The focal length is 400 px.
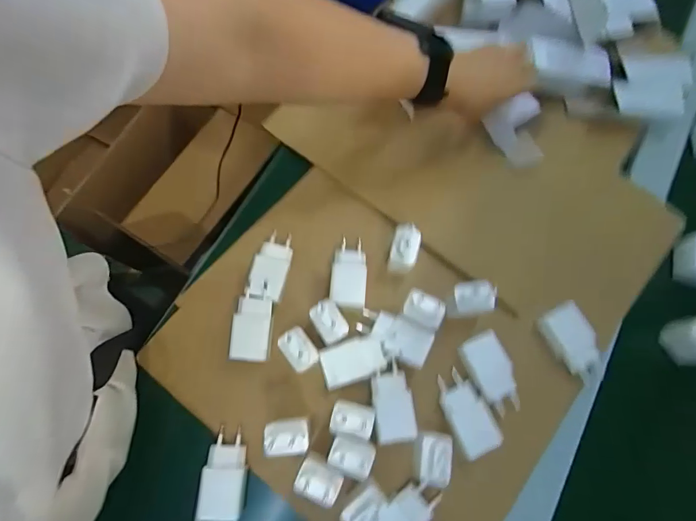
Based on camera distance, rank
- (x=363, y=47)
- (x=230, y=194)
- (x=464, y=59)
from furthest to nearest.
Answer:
1. (x=230, y=194)
2. (x=464, y=59)
3. (x=363, y=47)

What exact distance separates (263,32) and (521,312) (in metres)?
0.376

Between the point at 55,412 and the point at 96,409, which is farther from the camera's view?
the point at 96,409

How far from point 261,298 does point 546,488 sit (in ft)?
1.177

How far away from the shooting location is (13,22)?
6.15 inches

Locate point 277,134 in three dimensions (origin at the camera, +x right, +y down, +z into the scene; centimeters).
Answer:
(-9.0, -16.0, 51.1)

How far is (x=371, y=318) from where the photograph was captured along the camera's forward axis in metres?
0.434

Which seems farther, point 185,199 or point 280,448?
point 185,199

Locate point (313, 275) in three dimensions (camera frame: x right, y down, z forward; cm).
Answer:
(-3.9, 1.7, 45.5)

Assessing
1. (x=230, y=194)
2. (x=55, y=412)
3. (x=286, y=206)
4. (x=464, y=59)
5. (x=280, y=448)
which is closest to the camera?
(x=55, y=412)

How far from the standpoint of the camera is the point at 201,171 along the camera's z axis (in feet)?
3.638

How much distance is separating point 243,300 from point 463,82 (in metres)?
0.331

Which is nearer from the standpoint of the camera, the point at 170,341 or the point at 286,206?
the point at 170,341

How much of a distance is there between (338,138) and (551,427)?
408 millimetres

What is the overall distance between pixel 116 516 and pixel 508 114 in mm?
645

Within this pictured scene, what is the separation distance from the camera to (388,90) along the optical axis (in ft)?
1.105

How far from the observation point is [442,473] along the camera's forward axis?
358 millimetres

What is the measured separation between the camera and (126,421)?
1.166 ft

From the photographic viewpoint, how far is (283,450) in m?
0.357

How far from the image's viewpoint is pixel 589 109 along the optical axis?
0.519m

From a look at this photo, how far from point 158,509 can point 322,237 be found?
14.72 inches

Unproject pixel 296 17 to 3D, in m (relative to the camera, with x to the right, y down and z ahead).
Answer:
(-0.034, -0.159, 0.262)

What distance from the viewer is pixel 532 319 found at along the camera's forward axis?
0.447 metres
